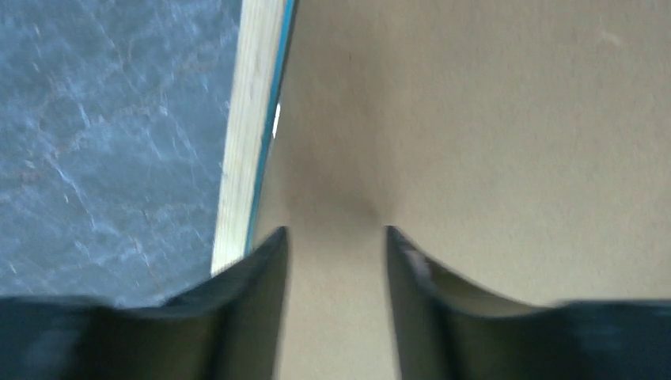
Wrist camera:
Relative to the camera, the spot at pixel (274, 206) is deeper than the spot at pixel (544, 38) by four centimetres.
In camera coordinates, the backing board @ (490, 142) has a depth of fifteen centimetres.
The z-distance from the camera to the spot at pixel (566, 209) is sixteen centimetres.
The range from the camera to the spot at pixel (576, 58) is thirteen centimetres.
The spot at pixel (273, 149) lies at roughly fifteen centimetres from the camera.
